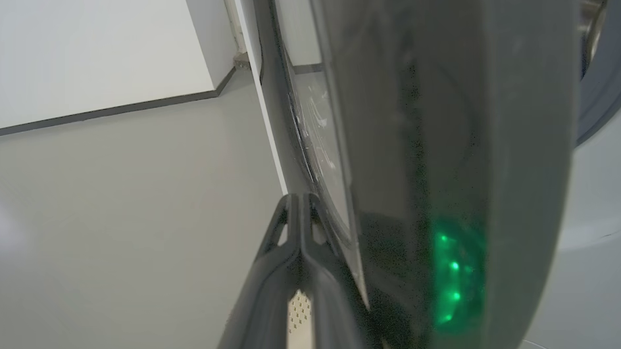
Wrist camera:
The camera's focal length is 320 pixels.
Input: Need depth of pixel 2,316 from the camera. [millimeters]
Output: 586
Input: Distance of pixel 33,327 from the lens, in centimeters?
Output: 56.1
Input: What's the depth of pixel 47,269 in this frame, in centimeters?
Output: 67.9
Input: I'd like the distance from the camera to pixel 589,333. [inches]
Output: 11.7
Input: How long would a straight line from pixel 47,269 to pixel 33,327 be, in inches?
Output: 6.2
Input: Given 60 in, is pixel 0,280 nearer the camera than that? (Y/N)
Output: Y
